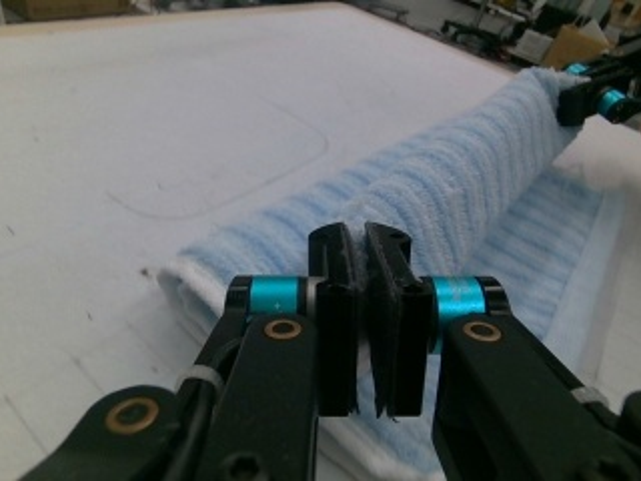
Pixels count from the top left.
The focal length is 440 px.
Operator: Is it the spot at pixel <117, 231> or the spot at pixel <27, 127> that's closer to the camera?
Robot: the spot at pixel <117, 231>
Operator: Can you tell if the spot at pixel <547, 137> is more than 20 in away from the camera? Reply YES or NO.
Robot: NO
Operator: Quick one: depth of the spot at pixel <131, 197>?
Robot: around 8.0 in
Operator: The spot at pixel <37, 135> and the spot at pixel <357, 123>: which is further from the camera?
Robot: the spot at pixel <357, 123>
